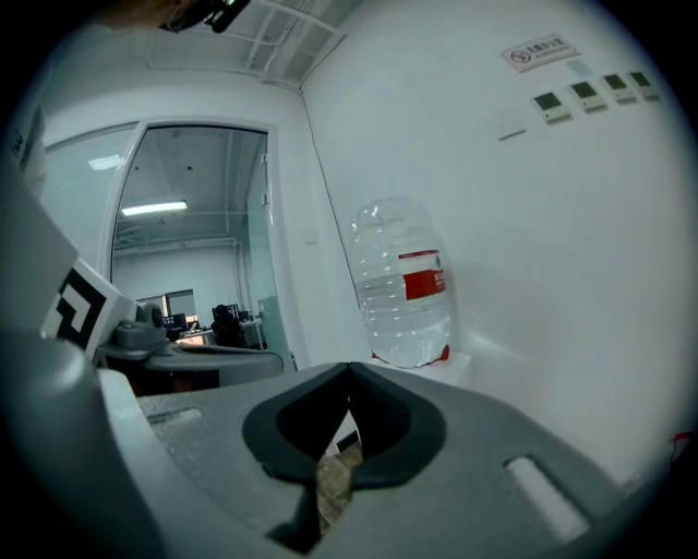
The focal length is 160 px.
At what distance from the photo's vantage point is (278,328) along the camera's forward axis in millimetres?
974

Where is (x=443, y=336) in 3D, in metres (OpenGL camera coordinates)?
(0.237, -0.145, -0.376)

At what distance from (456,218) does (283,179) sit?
1.017 metres

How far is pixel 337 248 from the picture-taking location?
880mm

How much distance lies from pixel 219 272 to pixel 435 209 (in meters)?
4.477

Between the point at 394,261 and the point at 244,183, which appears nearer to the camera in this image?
the point at 394,261

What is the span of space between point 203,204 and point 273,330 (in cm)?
328.2

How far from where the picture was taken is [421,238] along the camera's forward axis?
370mm

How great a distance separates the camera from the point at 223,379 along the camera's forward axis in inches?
3.21

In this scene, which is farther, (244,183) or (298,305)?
(244,183)

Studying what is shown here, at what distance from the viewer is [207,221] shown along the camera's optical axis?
2826mm

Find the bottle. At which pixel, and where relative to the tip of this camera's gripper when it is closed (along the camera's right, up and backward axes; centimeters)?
(406, 287), offset (13.1, 3.6, -24.7)

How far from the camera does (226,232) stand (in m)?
3.391

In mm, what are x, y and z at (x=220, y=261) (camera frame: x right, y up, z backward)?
(-3157, 449, -3396)

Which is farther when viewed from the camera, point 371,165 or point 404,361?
point 371,165

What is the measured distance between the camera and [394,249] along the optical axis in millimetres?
369

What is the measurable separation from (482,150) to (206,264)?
15.775 ft

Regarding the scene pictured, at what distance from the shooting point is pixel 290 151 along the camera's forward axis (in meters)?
0.971
